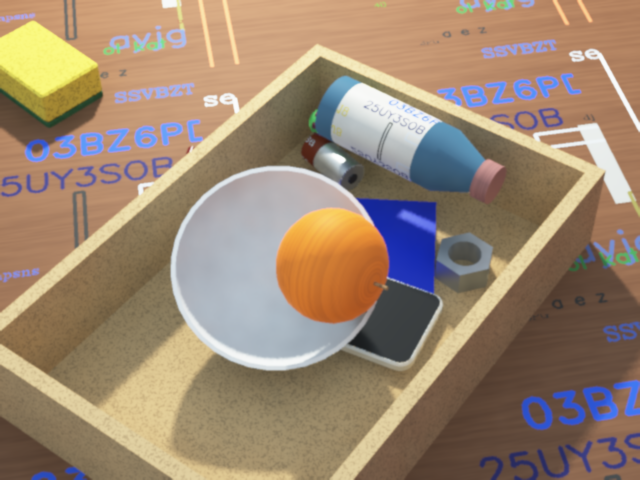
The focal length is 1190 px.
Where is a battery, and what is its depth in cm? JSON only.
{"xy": [332, 161], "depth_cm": 94.6}
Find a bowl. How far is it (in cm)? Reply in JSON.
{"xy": [243, 269], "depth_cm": 85.5}
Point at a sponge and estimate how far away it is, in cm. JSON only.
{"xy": [46, 75], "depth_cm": 101.1}
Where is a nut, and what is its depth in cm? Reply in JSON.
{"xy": [467, 252], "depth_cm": 89.7}
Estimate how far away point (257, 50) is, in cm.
108.9
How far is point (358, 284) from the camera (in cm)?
75.3
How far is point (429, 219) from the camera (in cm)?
92.9
